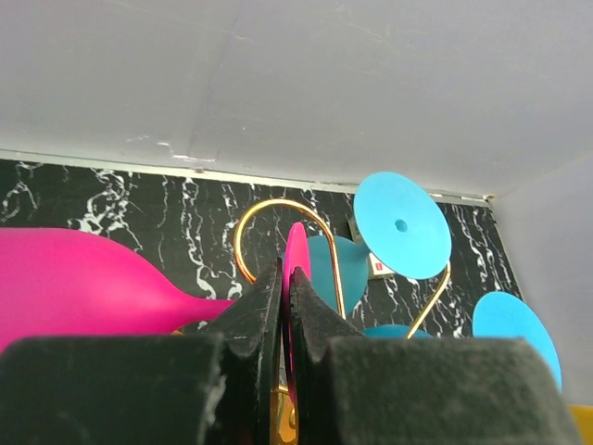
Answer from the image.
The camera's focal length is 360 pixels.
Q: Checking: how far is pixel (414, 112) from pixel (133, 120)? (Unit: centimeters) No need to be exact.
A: Estimated: 41 centimeters.
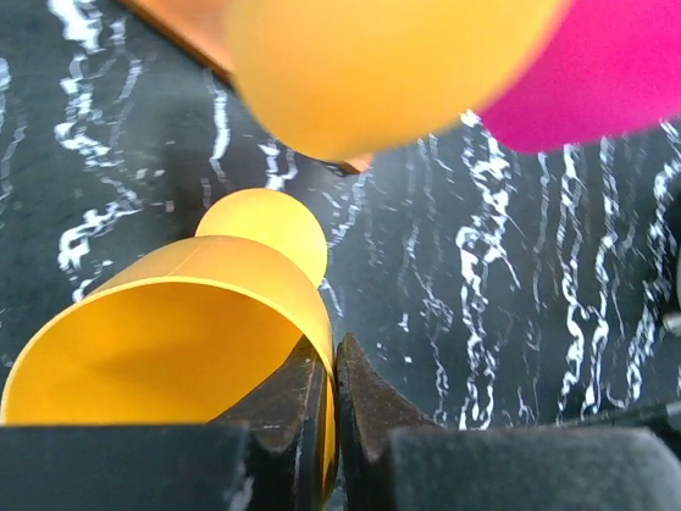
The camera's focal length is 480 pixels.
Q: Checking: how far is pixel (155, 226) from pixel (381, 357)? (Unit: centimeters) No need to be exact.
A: Estimated: 21 centimeters.
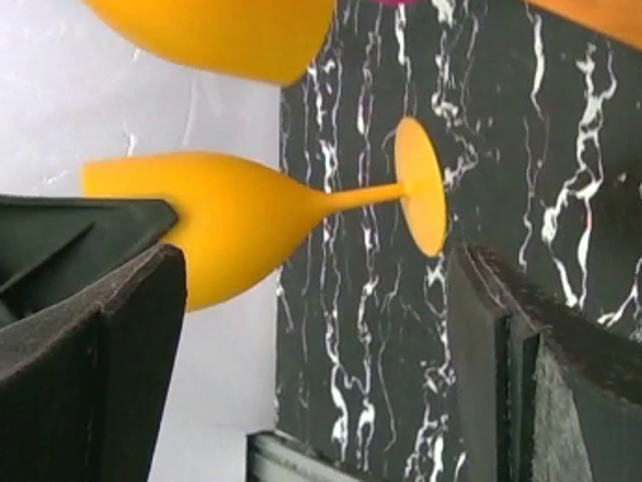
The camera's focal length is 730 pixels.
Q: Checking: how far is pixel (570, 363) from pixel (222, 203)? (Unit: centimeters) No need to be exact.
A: Estimated: 26 centimeters.
